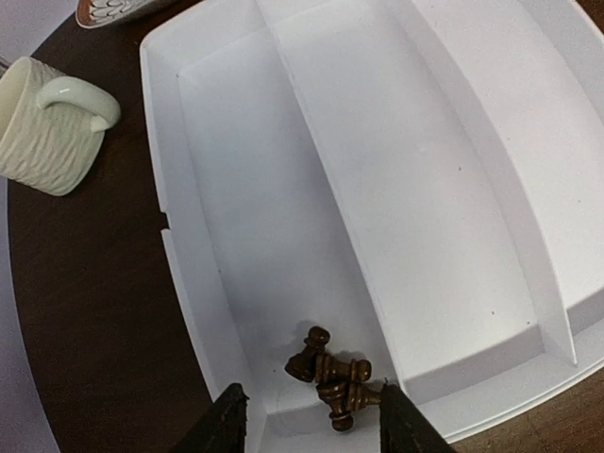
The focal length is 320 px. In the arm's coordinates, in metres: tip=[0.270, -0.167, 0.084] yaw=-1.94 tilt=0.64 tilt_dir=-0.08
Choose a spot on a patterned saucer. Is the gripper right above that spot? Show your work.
Patterned saucer: pixel (95, 13)
Spot straight below the gripper: (337, 365)
Gap right in the image ≈ -0.238 m
Gap up in the image ≈ 0.301 m
Image right, in the arm's axes = (cos(yaw), sin(yaw)) = (cos(-1.94), sin(-1.94)) = (-0.361, -0.933)
Image up, in the arm's axes = (-sin(yaw), cos(yaw)) = (0.933, -0.361)
Move = gap right × image right + gap up × image up = -0.238 × (-0.361, -0.933) + 0.301 × (0.933, -0.361) = (0.367, 0.113) m
Target = tip + move = (0.270, -0.167) + (0.367, 0.113) = (0.637, -0.054) m
Length of the move = √(0.367² + 0.113²) = 0.384 m
Lined up (within 0.02 m)? 0.384 ≥ 0.02, so no
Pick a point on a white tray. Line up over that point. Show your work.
White tray: pixel (378, 169)
Spot straight below the gripper: (337, 365)
Gap right in the image ≈ 0.022 m
Gap up in the image ≈ 0.100 m
Image right, in the arm's axes = (cos(yaw), sin(yaw)) = (cos(-1.94), sin(-1.94)) = (-0.361, -0.933)
Image up, in the arm's axes = (-sin(yaw), cos(yaw)) = (0.933, -0.361)
Move = gap right × image right + gap up × image up = 0.022 × (-0.361, -0.933) + 0.100 × (0.933, -0.361) = (0.085, -0.057) m
Target = tip + move = (0.270, -0.167) + (0.085, -0.057) = (0.355, -0.224) m
Length of the move = √(0.085² + (-0.057)²) = 0.102 m
Lined up before moving (within 0.02 m)? 0.102 ≥ 0.02, so no
